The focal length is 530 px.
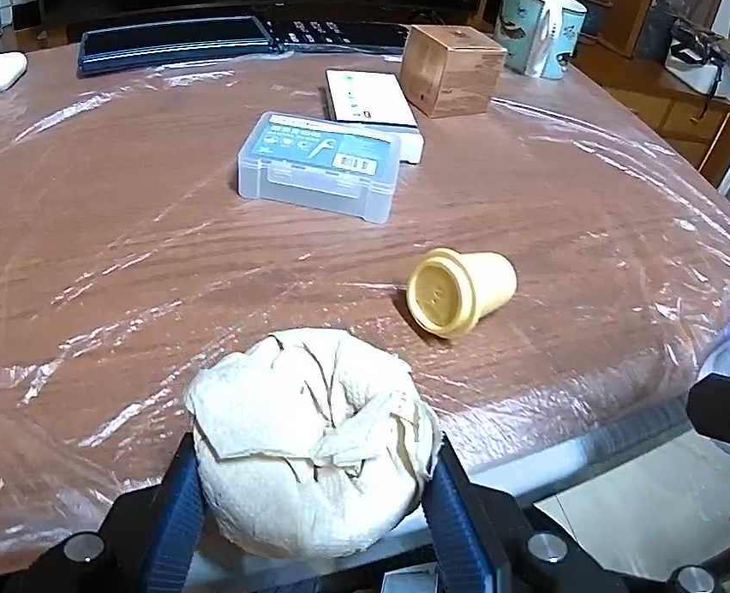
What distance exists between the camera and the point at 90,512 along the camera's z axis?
0.477 ft

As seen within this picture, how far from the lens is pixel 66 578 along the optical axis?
6.1cm

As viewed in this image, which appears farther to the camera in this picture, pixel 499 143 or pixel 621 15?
pixel 621 15

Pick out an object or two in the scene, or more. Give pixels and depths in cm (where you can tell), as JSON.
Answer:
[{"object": "clear plastic box", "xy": [317, 167]}, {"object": "brown box", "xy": [453, 68], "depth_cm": 33.5}, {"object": "keyboard", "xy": [171, 41], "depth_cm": 36.8}, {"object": "white carton", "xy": [367, 103], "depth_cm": 32.4}, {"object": "wooden table", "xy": [59, 277], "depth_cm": 21.0}, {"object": "mug", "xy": [542, 27], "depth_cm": 42.7}]

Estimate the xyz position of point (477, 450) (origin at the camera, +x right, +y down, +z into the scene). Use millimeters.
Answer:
(43, 57, 190)

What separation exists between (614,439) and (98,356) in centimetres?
20.3

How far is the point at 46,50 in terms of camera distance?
381 mm

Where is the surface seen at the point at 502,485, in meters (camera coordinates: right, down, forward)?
(0.046, 0.061, 0.160)

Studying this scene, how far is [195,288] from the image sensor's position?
21.9 centimetres

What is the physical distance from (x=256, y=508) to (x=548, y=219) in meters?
0.259

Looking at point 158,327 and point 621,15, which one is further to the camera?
point 621,15

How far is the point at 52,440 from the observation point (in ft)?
0.522

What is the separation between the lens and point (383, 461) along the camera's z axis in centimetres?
10.4

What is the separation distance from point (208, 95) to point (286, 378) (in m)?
0.293

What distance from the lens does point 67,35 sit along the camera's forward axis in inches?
42.31

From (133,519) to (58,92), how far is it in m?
0.366

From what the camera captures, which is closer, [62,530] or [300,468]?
[300,468]

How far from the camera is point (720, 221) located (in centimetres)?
35.8
